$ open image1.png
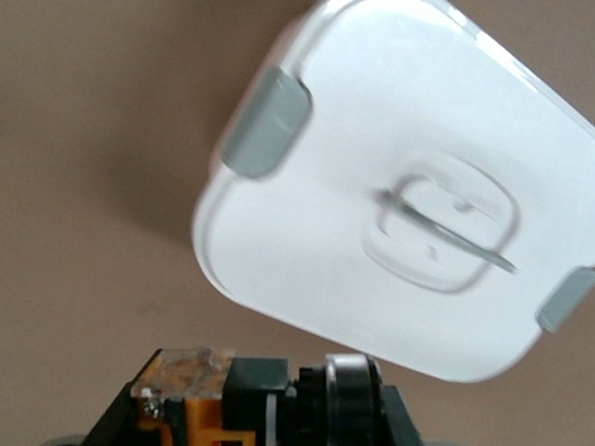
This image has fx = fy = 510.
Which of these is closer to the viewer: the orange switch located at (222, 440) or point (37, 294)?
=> The orange switch located at (222, 440)
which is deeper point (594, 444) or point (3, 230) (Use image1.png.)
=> Point (594, 444)
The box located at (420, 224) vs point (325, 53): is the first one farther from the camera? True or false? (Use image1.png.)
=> True
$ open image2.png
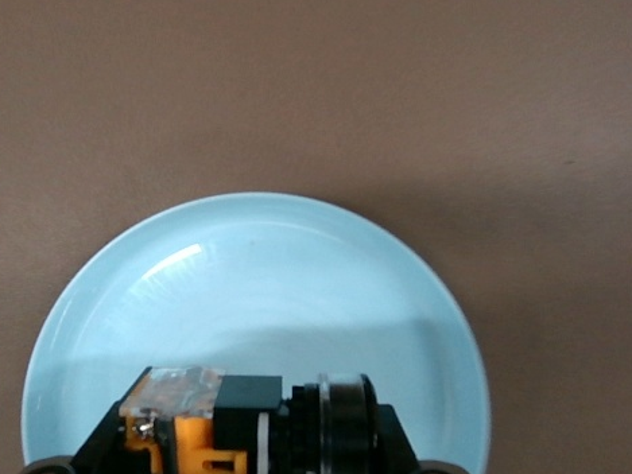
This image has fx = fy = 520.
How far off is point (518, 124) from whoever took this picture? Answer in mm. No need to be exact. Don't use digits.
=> Two hundred twenty-nine millimetres
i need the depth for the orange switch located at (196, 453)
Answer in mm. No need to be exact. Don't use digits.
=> One hundred twenty-four millimetres
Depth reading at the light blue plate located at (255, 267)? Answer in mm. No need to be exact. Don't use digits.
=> Two hundred twelve millimetres
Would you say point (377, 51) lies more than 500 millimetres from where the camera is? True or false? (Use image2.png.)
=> False
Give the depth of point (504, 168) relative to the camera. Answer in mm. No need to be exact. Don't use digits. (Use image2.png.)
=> Two hundred twenty-nine millimetres
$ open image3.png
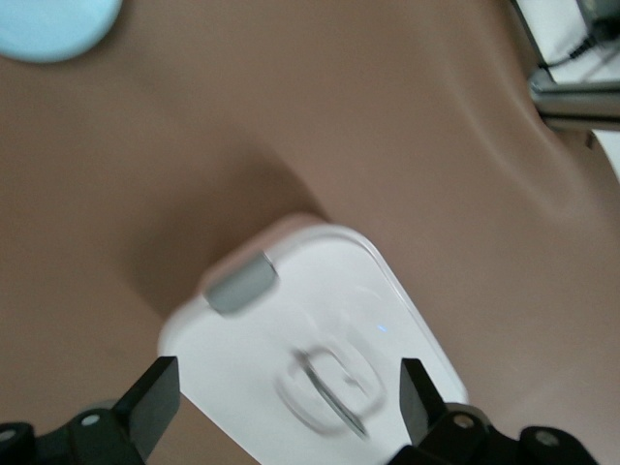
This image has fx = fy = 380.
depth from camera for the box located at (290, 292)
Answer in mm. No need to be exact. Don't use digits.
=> Three hundred forty-seven millimetres
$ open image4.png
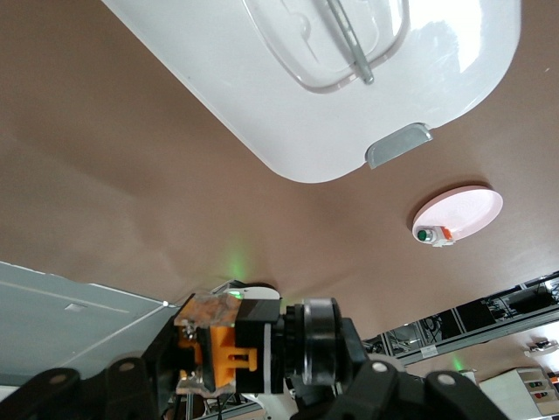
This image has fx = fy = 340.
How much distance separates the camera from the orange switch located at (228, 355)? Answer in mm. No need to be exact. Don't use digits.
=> One hundred twenty-four millimetres
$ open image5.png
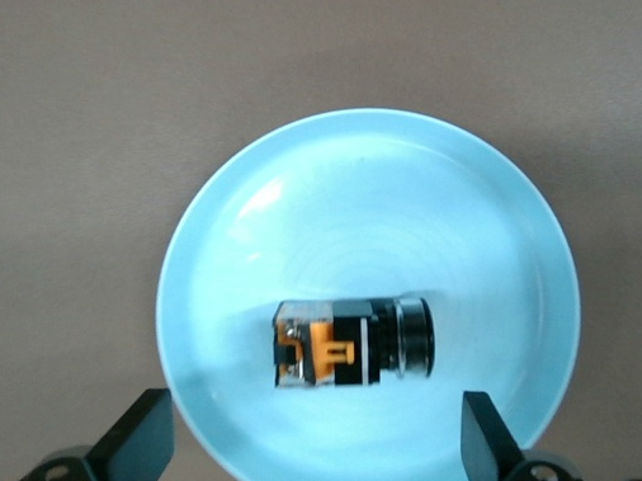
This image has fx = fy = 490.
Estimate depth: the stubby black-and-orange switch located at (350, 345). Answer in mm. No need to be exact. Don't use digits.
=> One hundred ninety-eight millimetres
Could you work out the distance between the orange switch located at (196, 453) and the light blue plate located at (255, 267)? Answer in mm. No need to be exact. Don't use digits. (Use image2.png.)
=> Ninety-seven millimetres
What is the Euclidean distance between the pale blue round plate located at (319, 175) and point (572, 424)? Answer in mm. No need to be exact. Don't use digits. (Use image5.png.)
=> One hundred seventy-four millimetres
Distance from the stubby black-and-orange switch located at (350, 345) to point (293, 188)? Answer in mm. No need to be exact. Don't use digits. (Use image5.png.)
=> Seventy-three millimetres
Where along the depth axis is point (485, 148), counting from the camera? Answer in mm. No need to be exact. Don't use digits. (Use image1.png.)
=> Three hundred fifty-five millimetres
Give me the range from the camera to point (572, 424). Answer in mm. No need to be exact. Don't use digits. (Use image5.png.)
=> Two hundred thirty-six millimetres
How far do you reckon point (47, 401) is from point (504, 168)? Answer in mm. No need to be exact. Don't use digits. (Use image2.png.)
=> Two hundred twelve millimetres
